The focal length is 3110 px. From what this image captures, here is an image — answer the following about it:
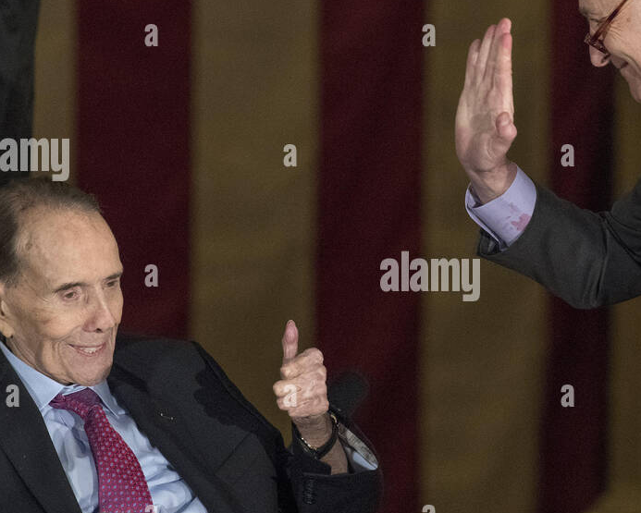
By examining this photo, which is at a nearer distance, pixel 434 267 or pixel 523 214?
pixel 523 214

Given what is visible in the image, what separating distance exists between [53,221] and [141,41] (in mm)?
3689

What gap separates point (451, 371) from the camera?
9.78 metres

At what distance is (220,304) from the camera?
9.37m

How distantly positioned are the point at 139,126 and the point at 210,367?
318 cm

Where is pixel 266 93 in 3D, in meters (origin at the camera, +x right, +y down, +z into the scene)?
(-0.16, -0.49, 9.44)

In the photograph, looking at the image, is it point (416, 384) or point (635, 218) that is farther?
point (416, 384)

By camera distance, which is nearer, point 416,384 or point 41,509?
point 41,509

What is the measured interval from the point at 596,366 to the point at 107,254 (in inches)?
187

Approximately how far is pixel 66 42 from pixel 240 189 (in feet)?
2.72

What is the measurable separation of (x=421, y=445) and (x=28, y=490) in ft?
15.0

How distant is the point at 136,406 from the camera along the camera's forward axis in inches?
219

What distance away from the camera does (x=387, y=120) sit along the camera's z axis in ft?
31.5

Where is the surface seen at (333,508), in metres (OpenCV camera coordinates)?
(0.02, 0.45, 5.56)

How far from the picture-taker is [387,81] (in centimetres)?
959

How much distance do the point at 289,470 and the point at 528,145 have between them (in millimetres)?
4342

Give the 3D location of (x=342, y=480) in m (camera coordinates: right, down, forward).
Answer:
(0.04, 0.40, 5.52)

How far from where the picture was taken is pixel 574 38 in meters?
9.81

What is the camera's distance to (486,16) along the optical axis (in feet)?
32.0

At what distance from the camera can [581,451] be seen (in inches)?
391

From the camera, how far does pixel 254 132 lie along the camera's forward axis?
30.9 ft
